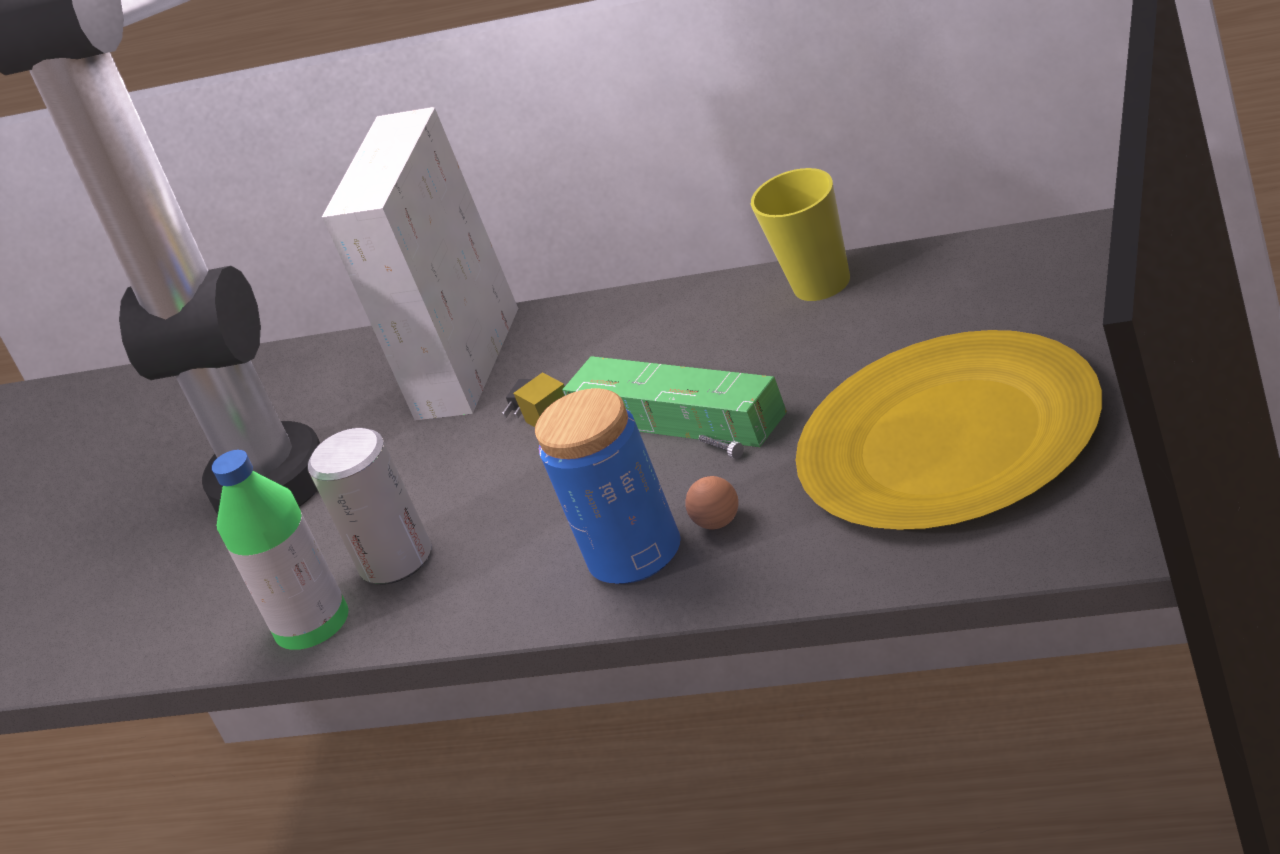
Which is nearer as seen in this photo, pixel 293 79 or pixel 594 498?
pixel 594 498

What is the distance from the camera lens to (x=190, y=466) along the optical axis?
252.4cm

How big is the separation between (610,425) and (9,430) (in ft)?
2.746

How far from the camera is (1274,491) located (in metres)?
2.462

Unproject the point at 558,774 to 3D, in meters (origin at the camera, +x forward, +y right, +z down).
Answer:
(3.134, -0.094, 0.400)

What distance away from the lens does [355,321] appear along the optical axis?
114.68 inches

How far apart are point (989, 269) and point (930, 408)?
19.7cm

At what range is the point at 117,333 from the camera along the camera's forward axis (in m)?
2.986

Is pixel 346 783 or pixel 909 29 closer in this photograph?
pixel 909 29

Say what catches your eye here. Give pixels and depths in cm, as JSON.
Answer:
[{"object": "bottle", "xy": [277, 555], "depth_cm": 218.9}, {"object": "jar", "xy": [607, 486], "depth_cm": 211.3}]

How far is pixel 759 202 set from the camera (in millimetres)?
2398

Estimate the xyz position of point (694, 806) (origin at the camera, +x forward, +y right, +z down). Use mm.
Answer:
(3020, 60, 421)

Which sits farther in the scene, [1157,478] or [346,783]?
[346,783]

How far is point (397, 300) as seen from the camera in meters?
2.379

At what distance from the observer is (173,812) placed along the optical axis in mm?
3300

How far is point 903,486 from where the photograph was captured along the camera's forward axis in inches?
84.92

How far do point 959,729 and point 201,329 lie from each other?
3.531 ft

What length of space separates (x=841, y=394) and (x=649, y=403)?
0.165m
